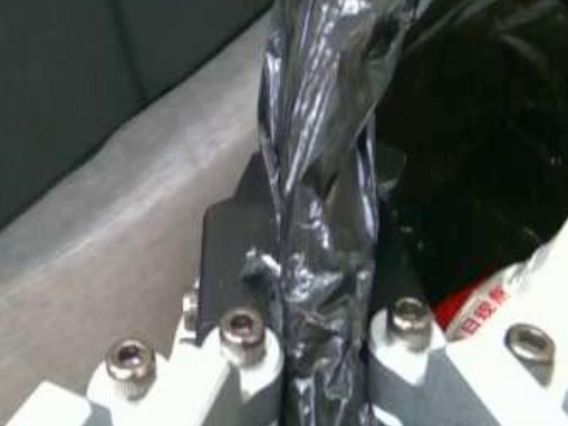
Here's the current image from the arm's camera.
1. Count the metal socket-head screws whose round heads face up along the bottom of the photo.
There are four of them.
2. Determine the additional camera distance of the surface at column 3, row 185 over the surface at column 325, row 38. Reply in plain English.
The distance from the camera to the surface at column 3, row 185 exceeds that to the surface at column 325, row 38 by 10.7 centimeters.
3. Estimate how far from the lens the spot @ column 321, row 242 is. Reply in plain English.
The scene depth at the spot @ column 321, row 242 is 10.6 centimeters.
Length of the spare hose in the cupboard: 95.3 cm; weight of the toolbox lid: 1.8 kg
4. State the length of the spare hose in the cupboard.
95.3 cm
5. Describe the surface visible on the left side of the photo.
It is a plain greyish-beige surface with a dark area beyond its edge.
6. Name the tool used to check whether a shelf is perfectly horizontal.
A spirit level
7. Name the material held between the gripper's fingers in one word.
Plastic
